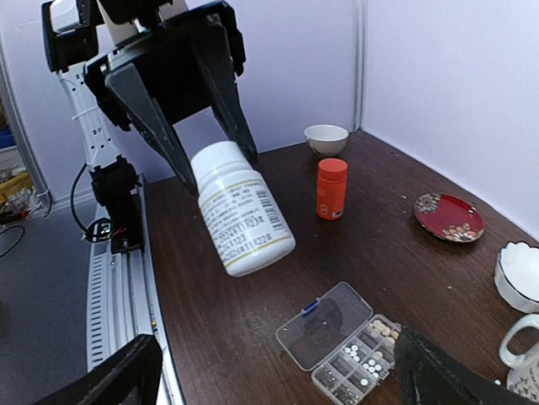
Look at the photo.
**Question:** What's the orange bottle's width (millimetres)? Answer in JSON.
**Answer:** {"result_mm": 54}

**Question:** From the image, estimate how long the orange bottle really is. (Unit: millimetres) Answer in JSON.
**Answer:** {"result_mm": 117}

**Question:** Camera distance of the pill box (millimetres)? Answer in JSON.
**Answer:** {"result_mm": 355}

**Question:** At what distance from the camera does the orange bottle appear (millimetres)? Answer in JSON.
**Answer:** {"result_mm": 498}

